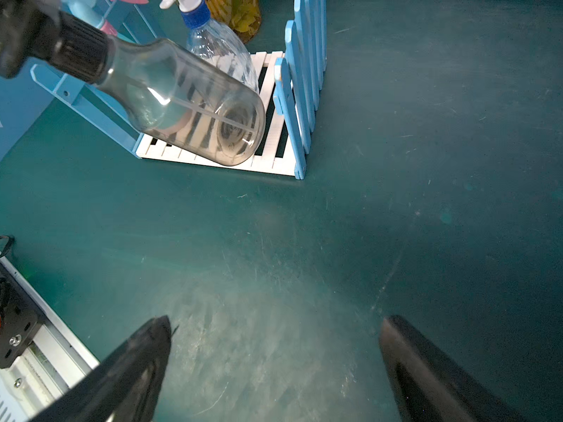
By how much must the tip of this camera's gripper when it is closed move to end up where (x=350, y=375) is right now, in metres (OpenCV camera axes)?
(0.074, 0.106, 0.150)

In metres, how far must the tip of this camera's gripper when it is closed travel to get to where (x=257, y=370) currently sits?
0.201

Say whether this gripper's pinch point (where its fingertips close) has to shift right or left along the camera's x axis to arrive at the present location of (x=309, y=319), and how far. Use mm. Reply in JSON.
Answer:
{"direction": "right", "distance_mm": 35}

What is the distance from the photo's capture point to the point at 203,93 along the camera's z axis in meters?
0.219

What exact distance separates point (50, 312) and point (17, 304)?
58 millimetres

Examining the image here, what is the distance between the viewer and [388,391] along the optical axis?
238mm

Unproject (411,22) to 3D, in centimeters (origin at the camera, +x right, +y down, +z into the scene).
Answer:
(21.4, -29.0, 39.3)

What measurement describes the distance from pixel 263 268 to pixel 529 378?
26.2cm

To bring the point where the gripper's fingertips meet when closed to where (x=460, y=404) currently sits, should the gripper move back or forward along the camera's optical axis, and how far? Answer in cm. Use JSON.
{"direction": "back", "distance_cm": 3.3}

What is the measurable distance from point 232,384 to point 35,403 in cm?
27.2

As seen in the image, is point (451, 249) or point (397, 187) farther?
point (397, 187)

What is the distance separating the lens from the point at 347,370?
249mm

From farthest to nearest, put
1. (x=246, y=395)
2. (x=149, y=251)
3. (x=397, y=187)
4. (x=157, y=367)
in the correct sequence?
(x=149, y=251), (x=397, y=187), (x=246, y=395), (x=157, y=367)

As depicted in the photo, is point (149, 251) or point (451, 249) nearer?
point (451, 249)

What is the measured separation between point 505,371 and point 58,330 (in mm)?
532

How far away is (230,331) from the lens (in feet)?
0.917

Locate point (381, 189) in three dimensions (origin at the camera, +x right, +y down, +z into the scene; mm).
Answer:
(126, -26, 306)

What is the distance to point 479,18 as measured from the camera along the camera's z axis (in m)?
0.372

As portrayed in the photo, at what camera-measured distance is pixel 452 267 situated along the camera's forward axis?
0.868ft

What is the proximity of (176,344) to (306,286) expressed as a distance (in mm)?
171

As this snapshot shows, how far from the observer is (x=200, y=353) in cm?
27.7

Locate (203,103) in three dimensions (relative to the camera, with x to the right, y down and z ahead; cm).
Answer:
(-7.6, -9.6, 22.1)

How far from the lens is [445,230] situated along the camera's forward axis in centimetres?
27.8

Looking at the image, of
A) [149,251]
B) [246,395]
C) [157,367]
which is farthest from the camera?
[149,251]

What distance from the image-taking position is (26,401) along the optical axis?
0.297 metres

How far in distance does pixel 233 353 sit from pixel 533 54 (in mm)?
535

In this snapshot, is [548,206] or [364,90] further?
[364,90]
